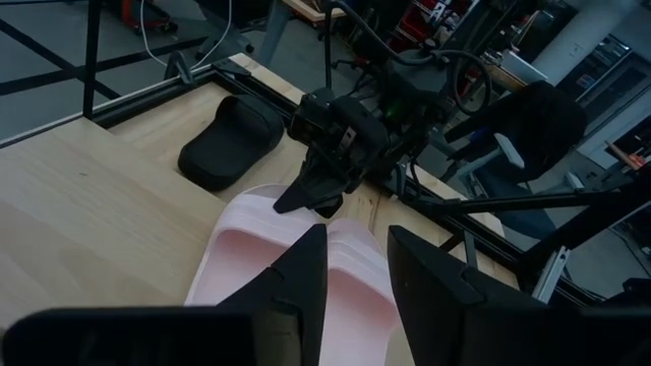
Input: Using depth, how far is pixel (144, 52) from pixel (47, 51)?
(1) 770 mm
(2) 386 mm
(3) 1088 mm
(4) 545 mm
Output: 4
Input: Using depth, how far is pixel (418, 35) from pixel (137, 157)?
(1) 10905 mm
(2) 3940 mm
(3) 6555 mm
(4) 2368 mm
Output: 2
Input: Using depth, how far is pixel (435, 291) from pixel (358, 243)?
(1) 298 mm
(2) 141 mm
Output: 1
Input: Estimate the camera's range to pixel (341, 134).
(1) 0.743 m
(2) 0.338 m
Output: 2
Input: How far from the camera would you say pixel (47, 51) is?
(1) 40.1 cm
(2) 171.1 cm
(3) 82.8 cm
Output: 2
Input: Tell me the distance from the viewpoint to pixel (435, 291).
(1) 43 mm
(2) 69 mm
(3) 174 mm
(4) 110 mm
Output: 2
